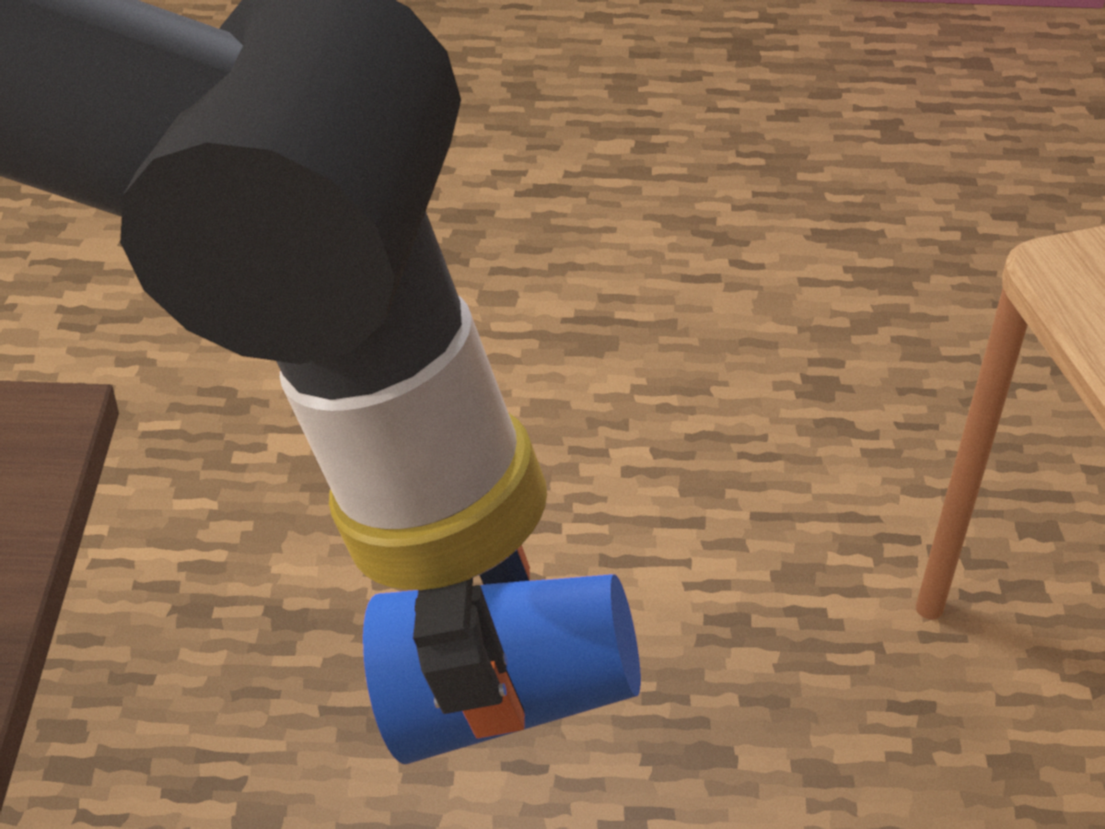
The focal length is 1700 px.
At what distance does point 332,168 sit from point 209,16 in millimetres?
2076

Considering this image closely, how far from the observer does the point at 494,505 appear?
60.0cm

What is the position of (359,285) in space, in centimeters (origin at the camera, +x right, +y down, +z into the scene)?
(-5.8, -3.9, 51.5)

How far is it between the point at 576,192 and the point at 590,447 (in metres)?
0.449

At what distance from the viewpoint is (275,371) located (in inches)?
76.61

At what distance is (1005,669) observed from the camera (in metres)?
1.672

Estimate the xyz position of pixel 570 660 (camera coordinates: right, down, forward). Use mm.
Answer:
(7, 95, 655)

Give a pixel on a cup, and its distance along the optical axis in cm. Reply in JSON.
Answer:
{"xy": [540, 641], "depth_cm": 65.7}

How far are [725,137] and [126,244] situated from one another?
1.819 meters

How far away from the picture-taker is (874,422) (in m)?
1.907

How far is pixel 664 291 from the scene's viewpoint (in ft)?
6.743

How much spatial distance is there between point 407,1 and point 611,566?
1.097m

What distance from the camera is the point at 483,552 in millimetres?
604

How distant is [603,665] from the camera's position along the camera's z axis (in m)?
0.655

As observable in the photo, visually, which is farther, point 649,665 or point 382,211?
point 649,665

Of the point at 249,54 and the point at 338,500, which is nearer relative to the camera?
the point at 249,54

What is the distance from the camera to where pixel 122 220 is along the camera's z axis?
514 millimetres

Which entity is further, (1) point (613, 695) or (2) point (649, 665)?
(2) point (649, 665)
